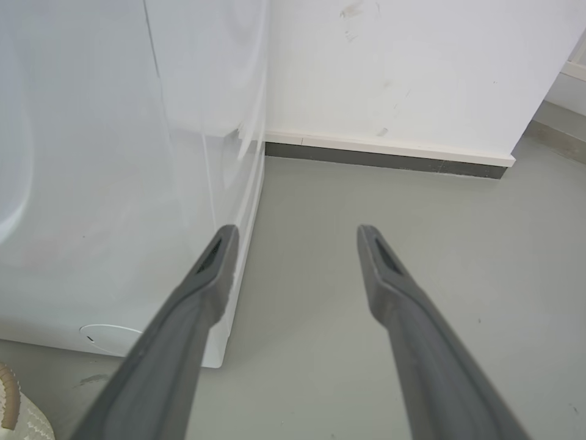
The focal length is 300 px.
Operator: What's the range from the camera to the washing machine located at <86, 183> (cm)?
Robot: 18.8 cm
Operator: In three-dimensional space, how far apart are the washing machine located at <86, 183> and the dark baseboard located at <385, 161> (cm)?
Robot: 78.3 cm
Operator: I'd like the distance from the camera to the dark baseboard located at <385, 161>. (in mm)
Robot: 850 mm
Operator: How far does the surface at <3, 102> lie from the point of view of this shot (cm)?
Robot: 17.2 cm
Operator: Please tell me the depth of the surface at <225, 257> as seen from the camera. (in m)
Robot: 0.094 m
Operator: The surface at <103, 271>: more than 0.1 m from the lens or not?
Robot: yep
